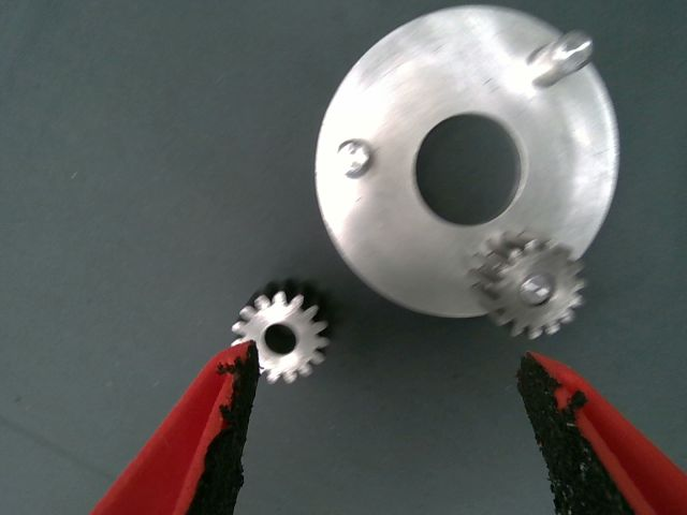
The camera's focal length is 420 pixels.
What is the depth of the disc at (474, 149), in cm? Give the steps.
True size ≈ 13.5 cm
Opposite edges: (332, 236), (598, 75)
Size in pixels = √((598 - 332)² + (236 - 75)²) = 311 px
Depth = focal length × true size / size in pixels = 420 × 13.5 / 311 = 18.2 cm
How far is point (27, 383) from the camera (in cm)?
20.2
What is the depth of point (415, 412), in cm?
21.2
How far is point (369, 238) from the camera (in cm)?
18.8
